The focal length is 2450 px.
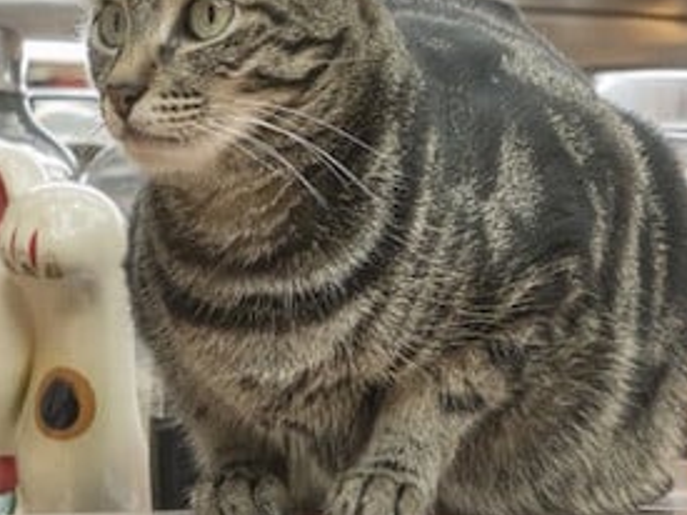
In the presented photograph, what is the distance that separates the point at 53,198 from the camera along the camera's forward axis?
1.19 metres

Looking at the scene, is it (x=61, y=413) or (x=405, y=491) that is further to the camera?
(x=61, y=413)

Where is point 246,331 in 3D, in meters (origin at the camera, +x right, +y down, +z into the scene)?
(-0.04, 0.03, 1.05)

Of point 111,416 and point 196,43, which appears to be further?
point 111,416

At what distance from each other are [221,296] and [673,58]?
82cm

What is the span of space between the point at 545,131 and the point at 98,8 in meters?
0.21

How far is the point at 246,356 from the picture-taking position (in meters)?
1.05

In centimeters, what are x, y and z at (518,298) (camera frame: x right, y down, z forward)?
(8, 2, 108)

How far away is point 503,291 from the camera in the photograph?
1070mm

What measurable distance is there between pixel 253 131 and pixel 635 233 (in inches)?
8.9

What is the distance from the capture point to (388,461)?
1.03 metres

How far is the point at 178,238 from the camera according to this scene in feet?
3.53

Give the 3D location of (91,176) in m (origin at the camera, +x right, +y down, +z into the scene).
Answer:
(-0.15, -0.05, 1.48)

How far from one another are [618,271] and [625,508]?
11 cm

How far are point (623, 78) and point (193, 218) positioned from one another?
1.88 feet

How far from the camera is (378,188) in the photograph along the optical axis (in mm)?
1048

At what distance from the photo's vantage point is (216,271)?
106cm

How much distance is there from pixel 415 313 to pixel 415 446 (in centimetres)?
6

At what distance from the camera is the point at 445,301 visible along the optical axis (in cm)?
105

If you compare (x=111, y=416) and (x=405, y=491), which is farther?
(x=111, y=416)

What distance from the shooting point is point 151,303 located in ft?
3.63
